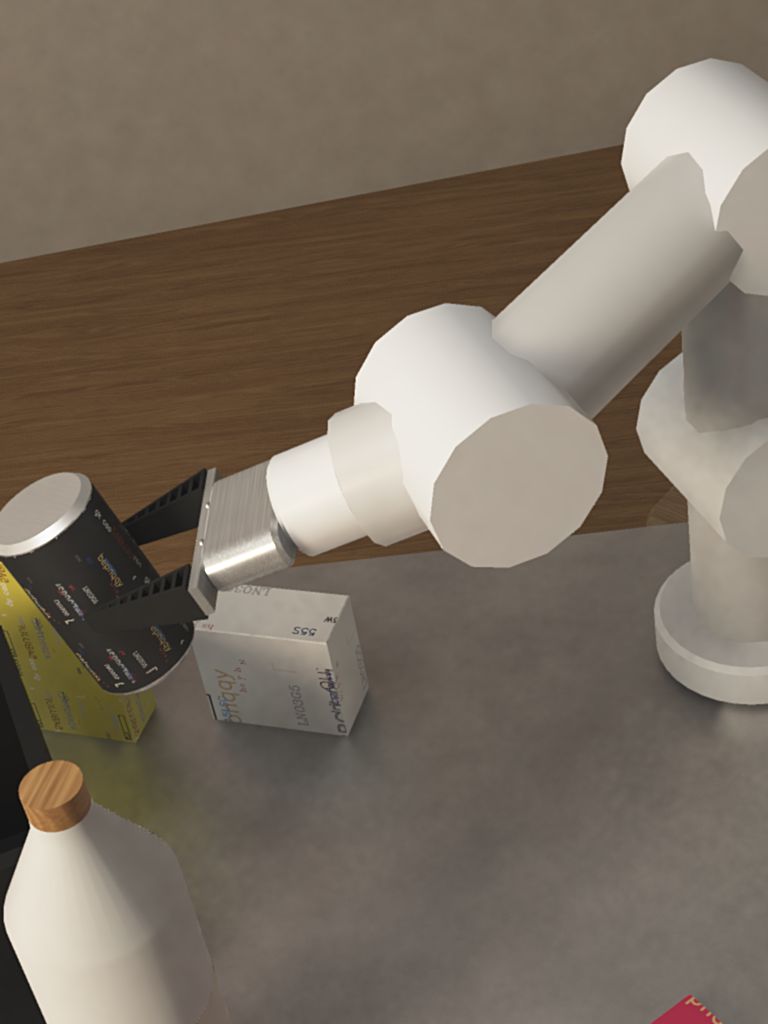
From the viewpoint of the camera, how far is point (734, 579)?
3.939 feet

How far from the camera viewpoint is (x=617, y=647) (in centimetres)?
129.8

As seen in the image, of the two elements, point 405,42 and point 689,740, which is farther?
point 405,42

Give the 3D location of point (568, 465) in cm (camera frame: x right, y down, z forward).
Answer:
(9.5, -2.4, 93.8)

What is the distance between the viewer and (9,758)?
1.20m

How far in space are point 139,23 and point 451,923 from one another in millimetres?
2484

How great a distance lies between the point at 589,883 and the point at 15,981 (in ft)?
1.16

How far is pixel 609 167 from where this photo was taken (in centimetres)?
349.4

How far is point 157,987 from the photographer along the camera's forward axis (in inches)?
34.63

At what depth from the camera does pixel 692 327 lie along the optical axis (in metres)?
1.10

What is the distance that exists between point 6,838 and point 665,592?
1.591 feet

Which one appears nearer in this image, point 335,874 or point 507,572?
point 335,874

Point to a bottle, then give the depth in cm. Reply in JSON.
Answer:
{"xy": [104, 914], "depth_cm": 85.1}

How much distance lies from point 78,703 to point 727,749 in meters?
0.45

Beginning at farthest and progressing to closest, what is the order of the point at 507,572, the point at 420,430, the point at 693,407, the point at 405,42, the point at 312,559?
the point at 405,42, the point at 312,559, the point at 507,572, the point at 693,407, the point at 420,430

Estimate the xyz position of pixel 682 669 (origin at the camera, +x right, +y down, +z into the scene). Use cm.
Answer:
(20.4, 10.7, 124.6)

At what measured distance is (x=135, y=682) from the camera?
1.04 meters

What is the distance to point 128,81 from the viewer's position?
3353mm
